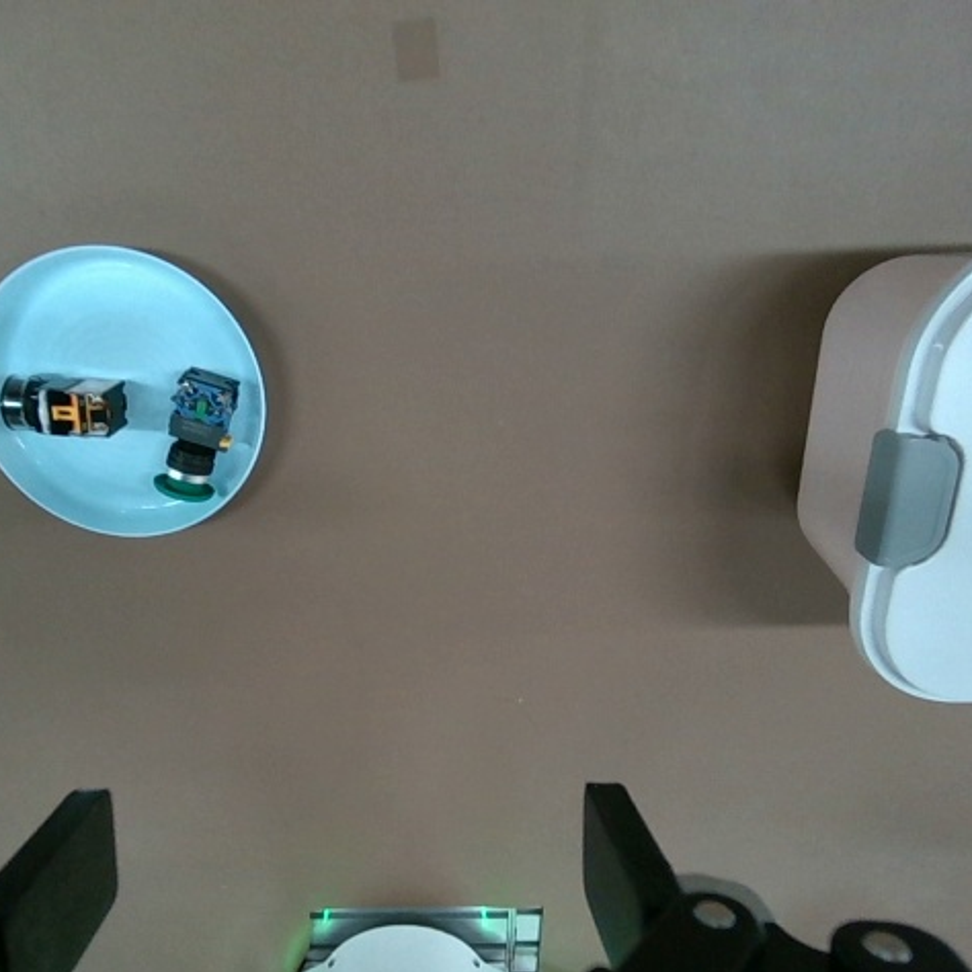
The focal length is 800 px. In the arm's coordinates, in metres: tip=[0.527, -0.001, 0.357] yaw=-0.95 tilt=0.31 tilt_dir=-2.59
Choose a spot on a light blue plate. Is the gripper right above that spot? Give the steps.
Light blue plate: at (103, 312)
Where the gripper would land: (398, 376)
Error right in the image ≈ -0.181 m
Error up in the image ≈ 0.043 m
Image right, in the arm's axes = (cos(yaw), sin(yaw)) = (cos(-0.95), sin(-0.95)) = (0.582, -0.813)
Image up, in the arm's axes = (-sin(yaw), cos(yaw)) = (0.813, 0.582)
Move = error right × image right + error up × image up = -0.181 × (0.582, -0.813) + 0.043 × (0.813, 0.582) = (-0.070, 0.172) m
New position = tip + move = (0.527, -0.001) + (-0.070, 0.172) = (0.457, 0.171) m
Distance to move = √((-0.070)² + 0.172²) = 0.186 m
Lined up (within 0.02 m)? 0.186 ≥ 0.02, so no
